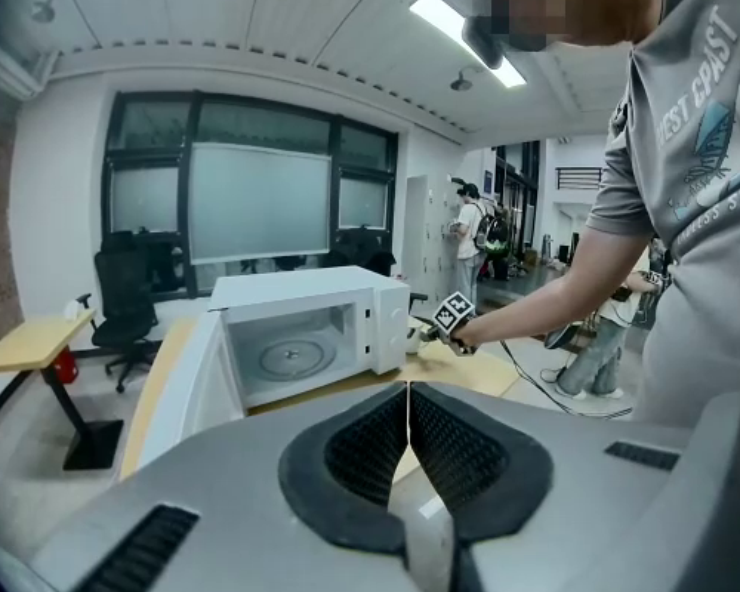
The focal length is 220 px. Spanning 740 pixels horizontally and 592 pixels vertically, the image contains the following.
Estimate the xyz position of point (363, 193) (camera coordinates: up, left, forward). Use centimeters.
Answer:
(146.8, 12.6, 301.6)

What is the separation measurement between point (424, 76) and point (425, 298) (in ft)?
8.075

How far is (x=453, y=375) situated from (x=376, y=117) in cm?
318.3

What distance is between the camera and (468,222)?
257.0 centimetres

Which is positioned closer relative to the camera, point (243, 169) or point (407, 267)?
point (243, 169)

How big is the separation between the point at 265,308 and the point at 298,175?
8.799 feet

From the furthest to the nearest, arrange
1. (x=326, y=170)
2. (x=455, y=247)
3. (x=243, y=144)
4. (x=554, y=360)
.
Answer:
(x=455, y=247) → (x=326, y=170) → (x=243, y=144) → (x=554, y=360)

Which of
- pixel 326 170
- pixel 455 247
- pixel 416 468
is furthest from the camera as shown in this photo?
pixel 455 247

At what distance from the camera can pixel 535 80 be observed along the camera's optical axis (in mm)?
1307

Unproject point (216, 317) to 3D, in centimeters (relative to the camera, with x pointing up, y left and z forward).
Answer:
(-4.0, 26.5, 36.2)

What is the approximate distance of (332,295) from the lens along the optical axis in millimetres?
501

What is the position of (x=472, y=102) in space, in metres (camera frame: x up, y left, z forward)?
(2.538, -1.262, 2.095)

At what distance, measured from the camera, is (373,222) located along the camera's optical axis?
3.242 metres

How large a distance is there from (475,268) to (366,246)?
6.125 feet

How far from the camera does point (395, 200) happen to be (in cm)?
315.1

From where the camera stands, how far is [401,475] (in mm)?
359

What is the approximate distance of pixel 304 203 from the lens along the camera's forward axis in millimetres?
2685

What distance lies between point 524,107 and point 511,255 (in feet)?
10.338

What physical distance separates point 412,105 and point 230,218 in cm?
277.8

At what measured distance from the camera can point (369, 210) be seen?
10.328 feet

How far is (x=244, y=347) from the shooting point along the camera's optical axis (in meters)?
0.655

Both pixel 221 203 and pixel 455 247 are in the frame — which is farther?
pixel 455 247

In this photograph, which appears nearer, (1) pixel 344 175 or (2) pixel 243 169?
(2) pixel 243 169
